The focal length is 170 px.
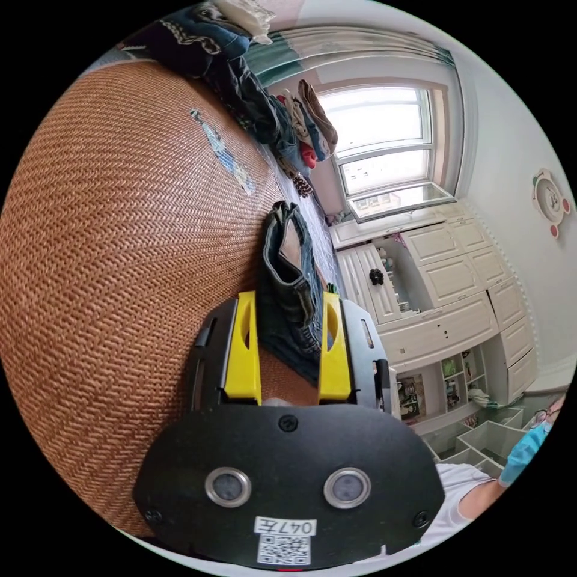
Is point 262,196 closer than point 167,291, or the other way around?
point 167,291

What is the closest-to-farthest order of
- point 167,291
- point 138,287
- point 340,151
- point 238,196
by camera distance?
1. point 138,287
2. point 167,291
3. point 238,196
4. point 340,151

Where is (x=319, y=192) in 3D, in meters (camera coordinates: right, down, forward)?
(0.527, -1.793, 2.671)

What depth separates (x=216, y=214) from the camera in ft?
0.74

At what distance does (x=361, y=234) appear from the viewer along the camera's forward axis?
2.67 metres

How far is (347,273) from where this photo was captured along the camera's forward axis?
2578 millimetres

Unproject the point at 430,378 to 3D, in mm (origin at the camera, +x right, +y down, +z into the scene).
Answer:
(2295, 1392, 1971)

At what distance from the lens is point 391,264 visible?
9.083 ft

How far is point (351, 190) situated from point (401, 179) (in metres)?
1.19

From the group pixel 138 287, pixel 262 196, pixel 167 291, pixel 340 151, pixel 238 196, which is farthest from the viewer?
pixel 340 151

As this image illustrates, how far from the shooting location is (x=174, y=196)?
145 mm

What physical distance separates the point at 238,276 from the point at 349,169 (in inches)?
137.93

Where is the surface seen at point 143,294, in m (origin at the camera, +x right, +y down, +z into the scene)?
(-0.114, 0.001, 0.103)

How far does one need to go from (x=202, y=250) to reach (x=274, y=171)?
26.14 inches

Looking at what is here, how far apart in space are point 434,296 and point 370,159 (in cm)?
264.1

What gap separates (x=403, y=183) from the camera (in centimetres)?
258.6

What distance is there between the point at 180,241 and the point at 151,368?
123 millimetres

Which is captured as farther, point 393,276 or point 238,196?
point 393,276

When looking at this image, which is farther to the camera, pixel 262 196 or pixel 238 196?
pixel 262 196

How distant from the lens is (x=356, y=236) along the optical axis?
2697 millimetres

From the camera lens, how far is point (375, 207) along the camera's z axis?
9.027 ft

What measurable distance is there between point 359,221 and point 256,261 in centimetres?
296.2

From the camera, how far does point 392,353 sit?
1872 millimetres
